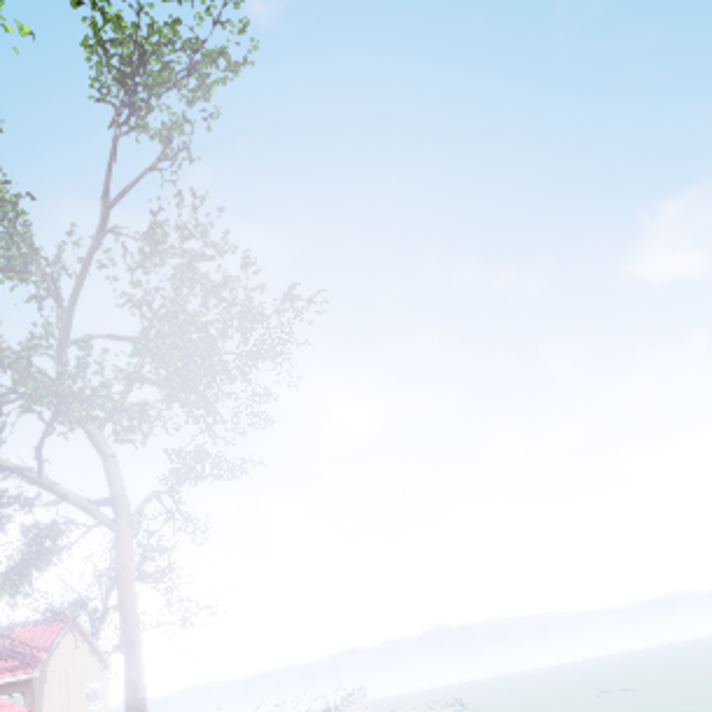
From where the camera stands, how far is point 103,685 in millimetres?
44509

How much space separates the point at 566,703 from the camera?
3969 cm

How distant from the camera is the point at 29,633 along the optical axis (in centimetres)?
4022

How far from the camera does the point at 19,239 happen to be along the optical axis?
112 feet

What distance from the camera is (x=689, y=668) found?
4681cm

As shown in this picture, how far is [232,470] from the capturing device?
4893 centimetres

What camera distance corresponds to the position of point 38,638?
39657 millimetres
